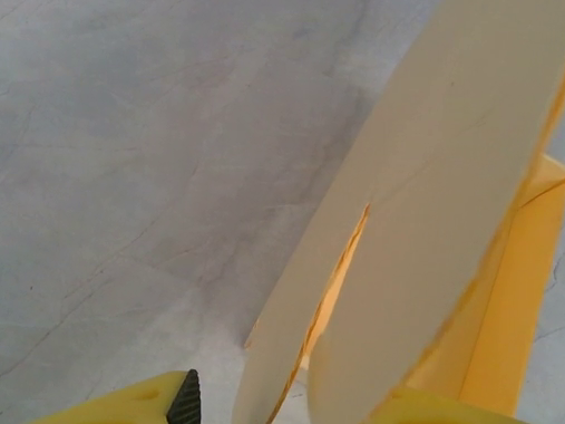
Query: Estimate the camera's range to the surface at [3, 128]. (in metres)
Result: The camera is 0.211 m from the surface at [3, 128].
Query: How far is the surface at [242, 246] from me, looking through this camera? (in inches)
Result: I'd estimate 8.4 in.
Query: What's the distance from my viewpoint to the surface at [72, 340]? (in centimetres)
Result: I'd estimate 17.9 cm.
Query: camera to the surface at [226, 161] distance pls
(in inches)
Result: About 9.1 in.
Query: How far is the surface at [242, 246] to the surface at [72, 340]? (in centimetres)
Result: Close to 8.6 cm.
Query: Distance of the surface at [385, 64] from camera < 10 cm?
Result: no
